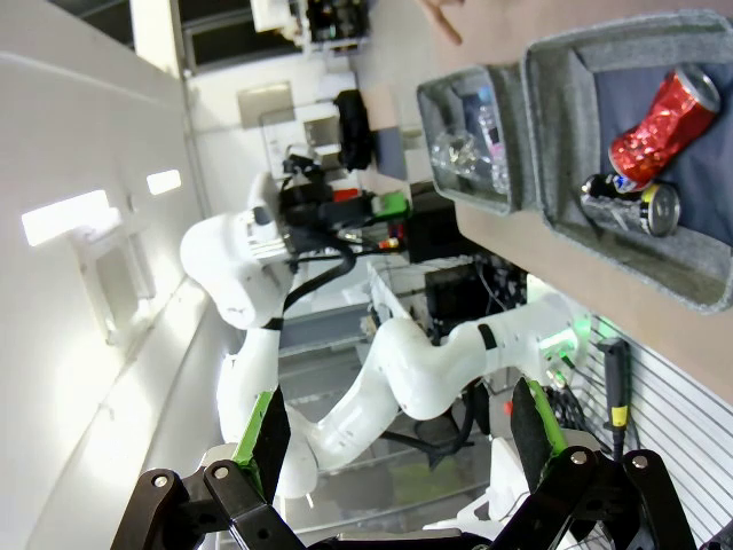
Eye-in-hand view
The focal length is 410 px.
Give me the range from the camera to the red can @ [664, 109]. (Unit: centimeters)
25.9 centimeters
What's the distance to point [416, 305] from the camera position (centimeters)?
320.7 centimeters
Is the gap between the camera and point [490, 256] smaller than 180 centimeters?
No
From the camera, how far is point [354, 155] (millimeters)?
2159 millimeters
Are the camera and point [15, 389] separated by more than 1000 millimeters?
Yes
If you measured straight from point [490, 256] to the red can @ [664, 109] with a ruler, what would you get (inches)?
100.1 inches
